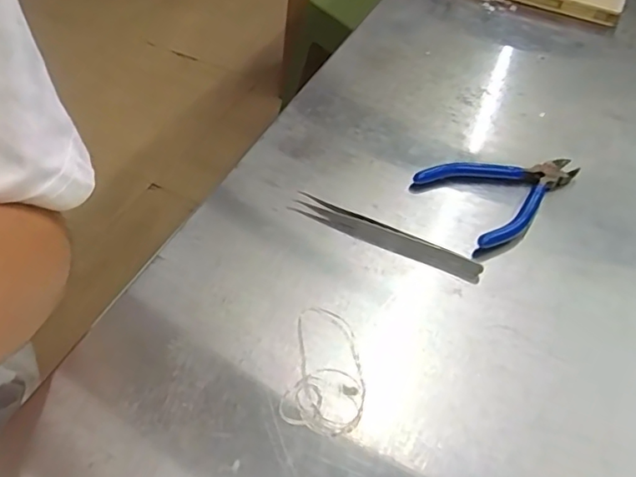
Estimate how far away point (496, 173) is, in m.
0.404
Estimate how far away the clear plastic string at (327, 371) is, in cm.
30.4
